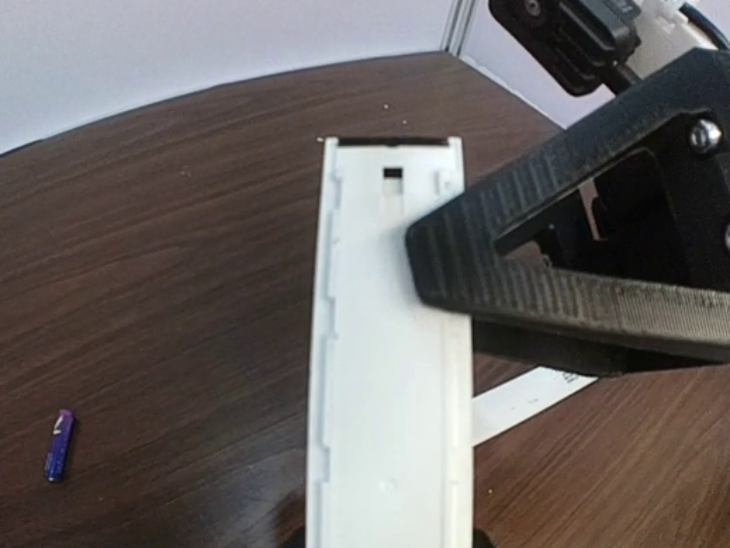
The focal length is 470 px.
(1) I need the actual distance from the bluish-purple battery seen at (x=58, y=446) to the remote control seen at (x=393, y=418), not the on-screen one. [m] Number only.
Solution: 0.243
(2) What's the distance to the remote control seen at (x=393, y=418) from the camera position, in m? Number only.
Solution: 0.078
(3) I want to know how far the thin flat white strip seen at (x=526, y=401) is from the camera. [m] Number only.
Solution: 0.294
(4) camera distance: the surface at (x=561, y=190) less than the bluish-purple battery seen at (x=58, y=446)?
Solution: Yes
